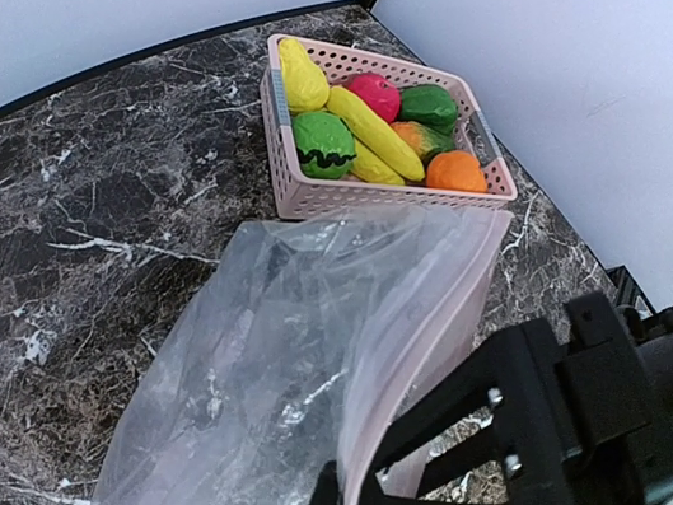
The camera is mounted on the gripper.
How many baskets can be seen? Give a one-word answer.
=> One
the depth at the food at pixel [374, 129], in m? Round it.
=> 0.47 m.
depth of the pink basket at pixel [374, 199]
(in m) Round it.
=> 0.43 m.
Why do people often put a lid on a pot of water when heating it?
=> So it boils faster
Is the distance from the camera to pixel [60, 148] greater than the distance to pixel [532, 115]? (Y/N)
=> N.
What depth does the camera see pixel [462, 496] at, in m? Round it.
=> 0.39 m.
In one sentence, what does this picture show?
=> A black gripper holds a sheet or bag of clear plastic over a dark marbled surface, with a pink basket of colourful fruit-like items behind it.
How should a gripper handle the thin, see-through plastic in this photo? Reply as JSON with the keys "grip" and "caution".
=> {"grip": "pinch an edge gently between the fingers", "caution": "move slowly so it does not tear or snag"}
